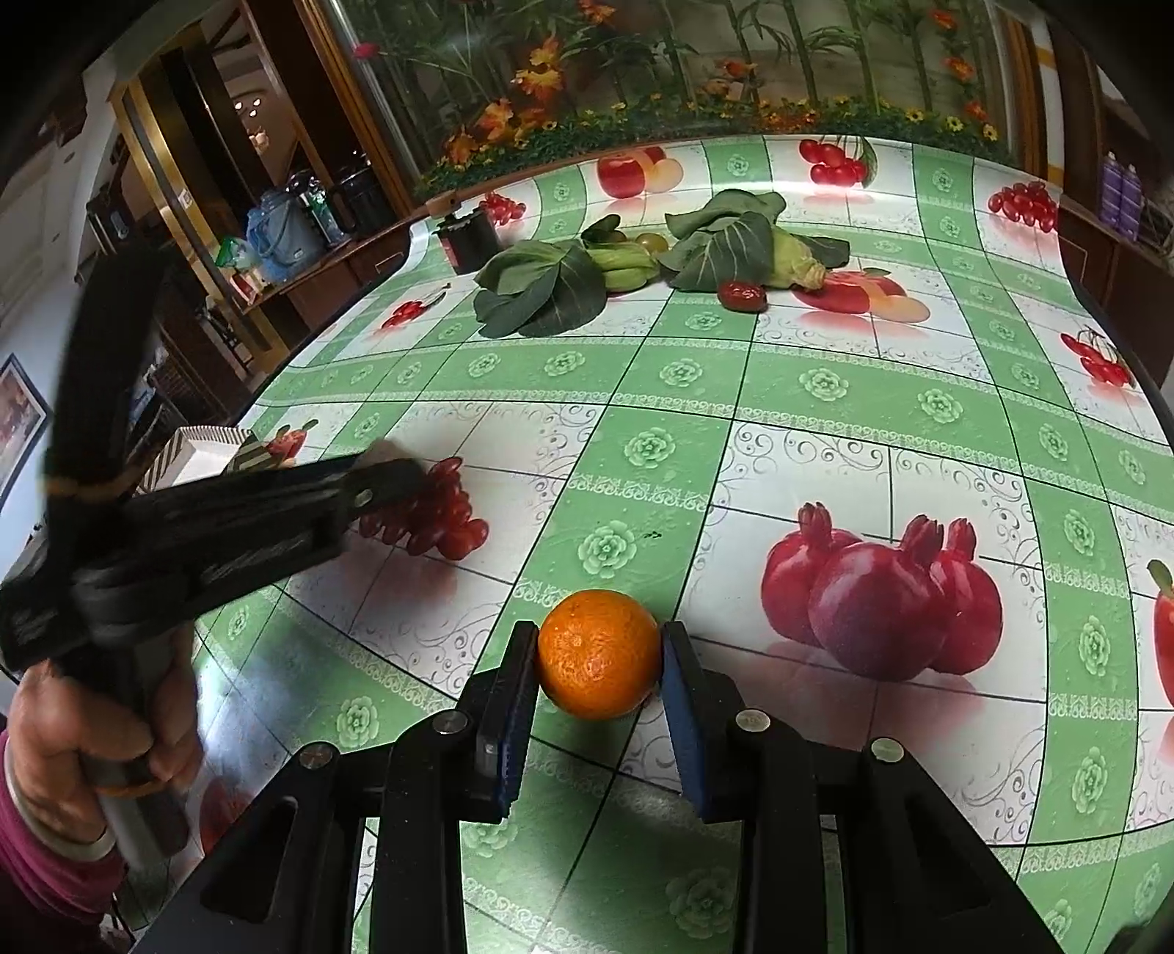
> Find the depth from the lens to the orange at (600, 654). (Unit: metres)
It's roughly 0.102 metres from the lens.
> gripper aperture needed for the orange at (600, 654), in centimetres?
roughly 3.0 centimetres
